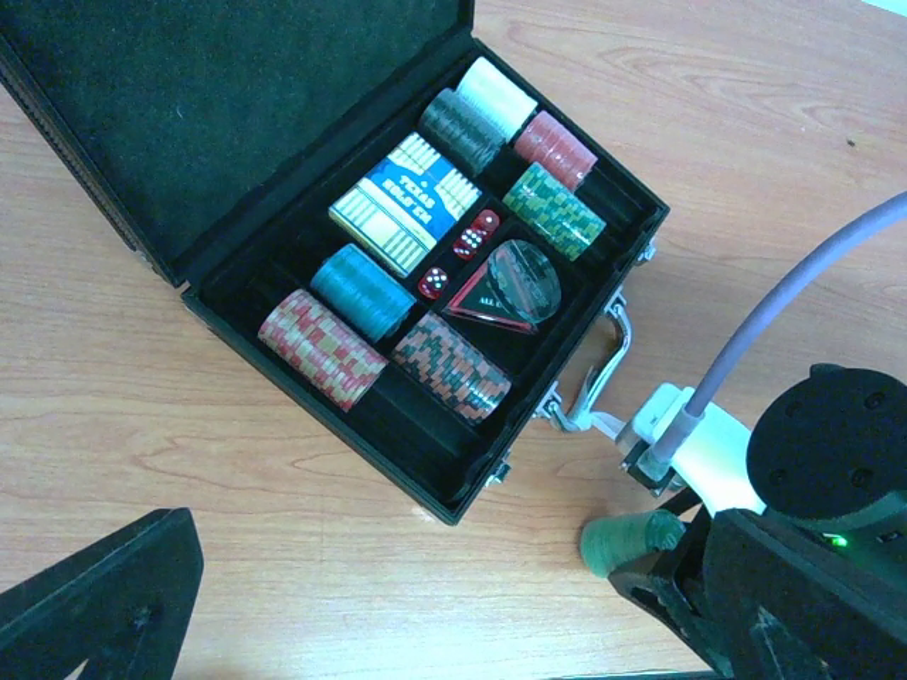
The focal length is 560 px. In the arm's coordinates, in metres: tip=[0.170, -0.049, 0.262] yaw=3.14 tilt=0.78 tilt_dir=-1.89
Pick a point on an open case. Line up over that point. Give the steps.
Open case: at (213, 114)
Spot straight below the gripper: (324, 520)
Error right in the image ≈ -0.076 m
Error up in the image ≈ 0.193 m
Image right, in the arm's axes = (cos(yaw), sin(yaw)) = (cos(3.14), sin(3.14)) = (-1.000, 0.002)
Image up, in the arm's axes = (-sin(yaw), cos(yaw)) = (-0.002, -1.000)
Move = error right * image right + error up * image up = -0.076 * (-1.000, 0.002) + 0.193 * (-0.002, -1.000) = (0.076, -0.193) m
New position = tip + move = (0.170, -0.049) + (0.076, -0.193) = (0.246, -0.242) m
Distance to move = sqrt(0.076^2 + (-0.193)^2) = 0.207 m
Lined up before moving (within 0.02 m)? 0.207 >= 0.02, so no
